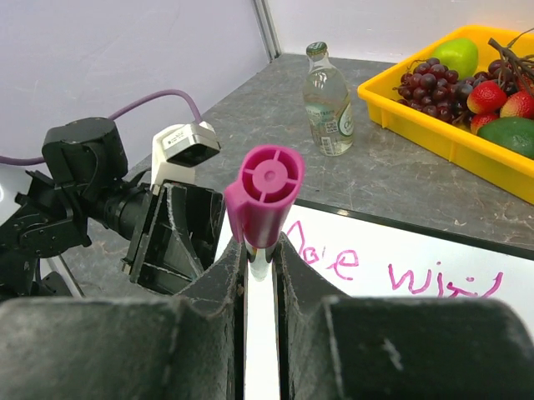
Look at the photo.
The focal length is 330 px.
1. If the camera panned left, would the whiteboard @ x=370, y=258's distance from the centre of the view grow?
Yes.
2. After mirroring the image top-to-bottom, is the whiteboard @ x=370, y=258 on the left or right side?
Right.
